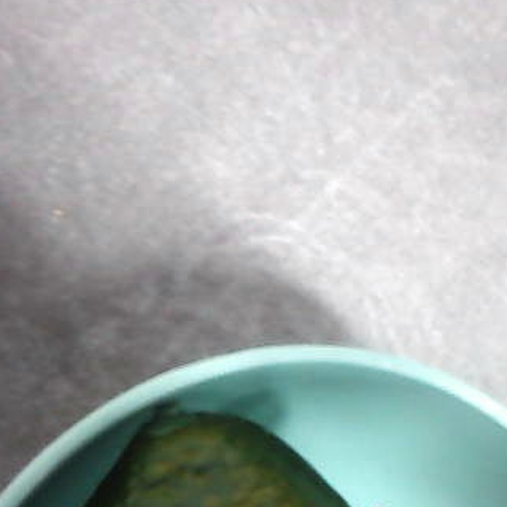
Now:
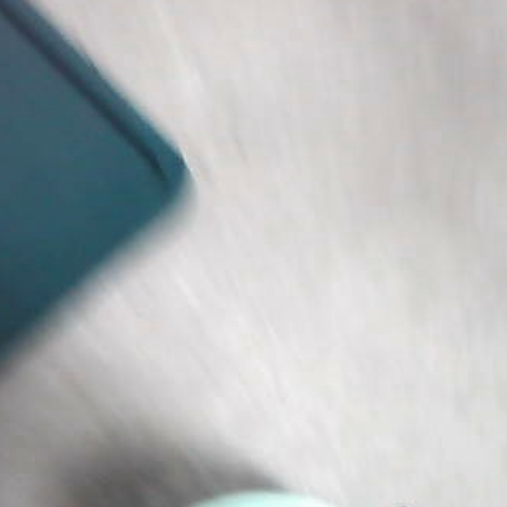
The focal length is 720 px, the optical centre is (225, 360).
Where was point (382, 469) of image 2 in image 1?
[498, 298]
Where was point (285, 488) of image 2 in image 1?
[336, 336]
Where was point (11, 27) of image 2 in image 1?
out of view
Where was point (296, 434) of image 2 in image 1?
[357, 243]
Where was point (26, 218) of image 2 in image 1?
out of view
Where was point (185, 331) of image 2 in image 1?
[158, 54]
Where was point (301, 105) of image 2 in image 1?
out of view
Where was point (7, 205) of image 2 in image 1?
out of view
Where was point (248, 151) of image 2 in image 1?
out of view
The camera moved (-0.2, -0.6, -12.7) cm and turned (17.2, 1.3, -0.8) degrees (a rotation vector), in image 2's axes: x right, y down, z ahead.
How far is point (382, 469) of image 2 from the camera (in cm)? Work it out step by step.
Same point in image 1: (498, 298)
Lens distortion: small
With the camera's turn undone = (498, 298) rotated by (-17.2, -1.3, 0.8) degrees = (484, 520)
Disparity in x = 484 - 382 = 102 px
Pixels from centre = 484 - 225 = 259 px
Depth = (focal length * move right - pixels from centre * move ahead) / disparity = (720 * (-0.2) - 259 * (-12.7)) / 102 = (-144 - (-3289.3)) / 102 = 3145.3 / 102 = 30.8 cm
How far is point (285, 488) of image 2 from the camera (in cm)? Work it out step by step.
Same point in image 1: (336, 336)
Lens distortion: small
With the camera's turn undone = (336, 336) rotated by (-17.2, -1.3, 0.8) degrees = (322, 558)
Disparity in y = 558 - 488 = 70 px
Pixels from centre = 558 - 360 = 198 px
Depth = (focal length * move down - pixels from centre * move ahead) / disparity = (720 * (-0.6) - 198 * (-12.7)) / 70 = (-432 - (-2514.6)) / 70 = 2082.6 / 70 = 29.8 cm
